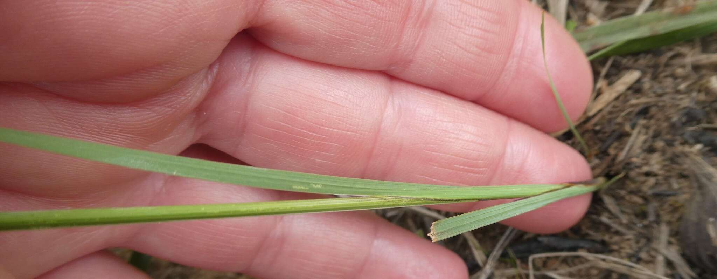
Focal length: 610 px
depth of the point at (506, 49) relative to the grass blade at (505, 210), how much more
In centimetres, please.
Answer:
2.1 centimetres
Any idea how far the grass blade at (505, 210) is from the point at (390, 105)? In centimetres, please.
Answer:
3.4 centimetres
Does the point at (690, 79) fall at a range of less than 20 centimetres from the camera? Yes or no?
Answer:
yes
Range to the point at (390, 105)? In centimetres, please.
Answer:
13.2 centimetres
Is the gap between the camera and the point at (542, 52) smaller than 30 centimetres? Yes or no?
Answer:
yes
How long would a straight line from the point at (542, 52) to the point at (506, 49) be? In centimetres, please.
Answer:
0.8 centimetres
